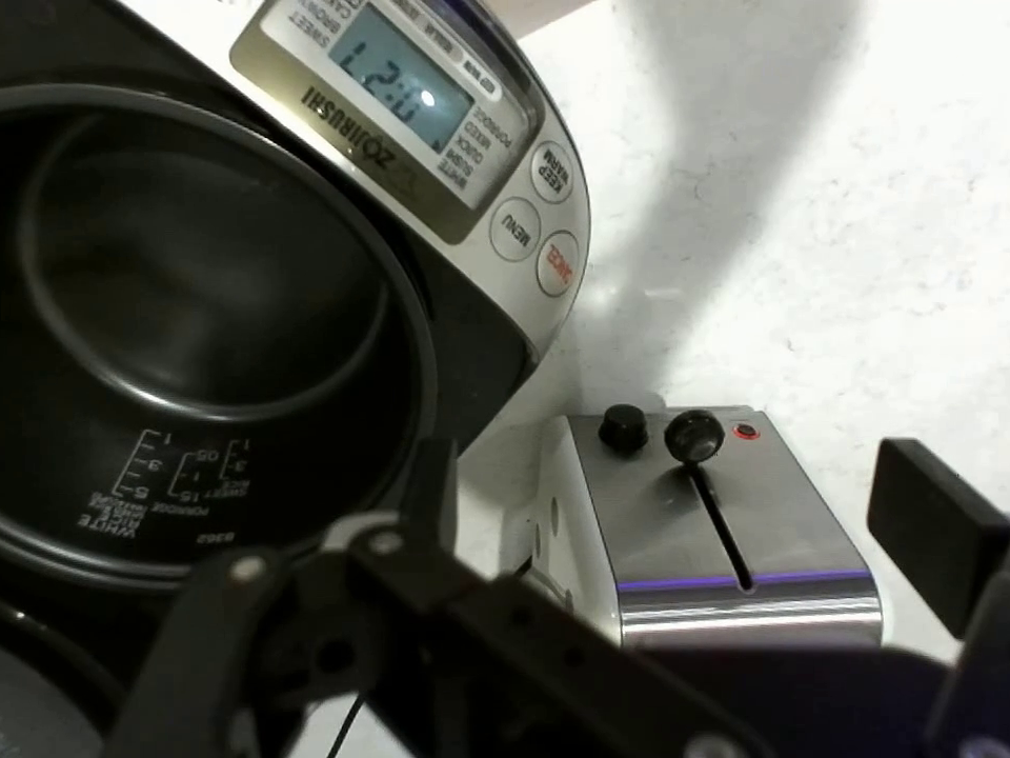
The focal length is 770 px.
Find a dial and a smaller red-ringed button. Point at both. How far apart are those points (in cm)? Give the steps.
Dial: at (622, 429), depth ≈ 43.9 cm
Smaller red-ringed button: at (745, 432), depth ≈ 46.3 cm
Gap in the image plane ≈ 7.7 cm
Depth gap = 46.3 - 43.9 = 2.4 cm
Distance = √(gap in the image plane² + depth gap²) = √(7.7² + 2.4²) = 8.1 cm
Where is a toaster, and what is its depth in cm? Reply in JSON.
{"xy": [645, 521], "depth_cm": 39.8}
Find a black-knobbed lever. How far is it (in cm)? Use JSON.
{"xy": [695, 435], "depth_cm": 41.7}
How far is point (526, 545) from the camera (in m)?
0.56
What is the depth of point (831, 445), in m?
0.54
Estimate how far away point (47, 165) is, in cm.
33.9
